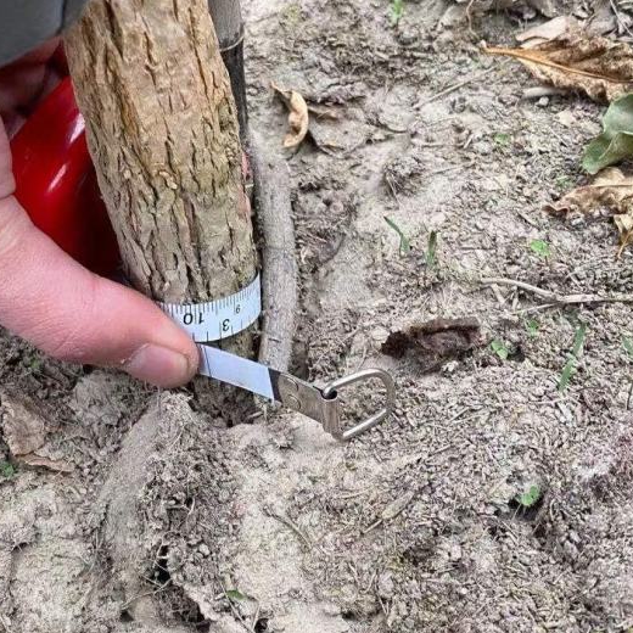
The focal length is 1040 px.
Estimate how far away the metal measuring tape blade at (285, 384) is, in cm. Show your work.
Endpoints: (179, 303), (359, 436)
Physical size ≈ 5.2 cm
Size in the image = √((359 − 179)² + (436 − 303)²) = 224 px
Distance = focal length × physical size / size in the image = 1040 × 5.2 / 224 = 24.1 cm
